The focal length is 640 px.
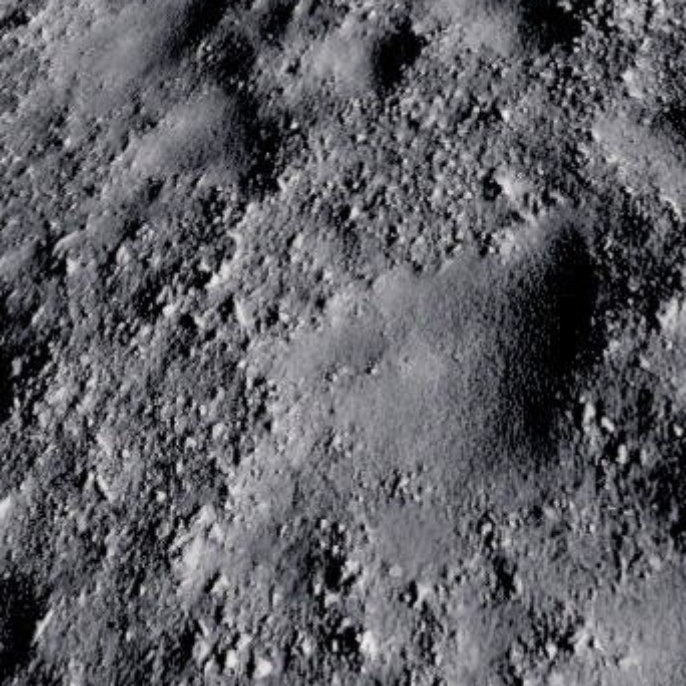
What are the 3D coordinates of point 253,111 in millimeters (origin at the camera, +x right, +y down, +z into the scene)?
(-621, -1623, 4406)

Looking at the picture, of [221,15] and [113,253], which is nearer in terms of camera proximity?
[113,253]

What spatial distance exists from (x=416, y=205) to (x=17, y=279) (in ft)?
8.46

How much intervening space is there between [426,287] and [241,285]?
1.05m

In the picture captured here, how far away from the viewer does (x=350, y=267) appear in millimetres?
3476

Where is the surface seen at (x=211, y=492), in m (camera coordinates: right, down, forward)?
(-0.60, 0.68, 3.00)

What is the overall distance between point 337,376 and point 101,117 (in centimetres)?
311

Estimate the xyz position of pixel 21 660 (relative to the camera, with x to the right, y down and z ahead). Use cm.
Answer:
(-137, 135, 283)

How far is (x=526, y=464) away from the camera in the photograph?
2.70 meters

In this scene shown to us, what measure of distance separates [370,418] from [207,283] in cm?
133

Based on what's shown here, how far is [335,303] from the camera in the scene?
3375 mm

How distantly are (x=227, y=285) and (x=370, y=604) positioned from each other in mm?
1877

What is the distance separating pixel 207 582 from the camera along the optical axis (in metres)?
2.79

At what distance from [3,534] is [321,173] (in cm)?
259

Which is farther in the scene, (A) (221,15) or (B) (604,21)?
(A) (221,15)

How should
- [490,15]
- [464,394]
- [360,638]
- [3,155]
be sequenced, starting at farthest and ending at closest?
1. [3,155]
2. [490,15]
3. [464,394]
4. [360,638]

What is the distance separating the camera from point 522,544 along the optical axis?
2.55m

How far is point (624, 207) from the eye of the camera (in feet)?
10.6

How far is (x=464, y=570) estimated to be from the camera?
8.38ft

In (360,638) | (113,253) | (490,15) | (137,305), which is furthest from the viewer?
(490,15)

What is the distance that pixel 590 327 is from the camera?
2.94 m

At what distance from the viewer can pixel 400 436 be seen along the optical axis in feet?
9.54

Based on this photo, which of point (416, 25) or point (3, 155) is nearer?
point (416, 25)
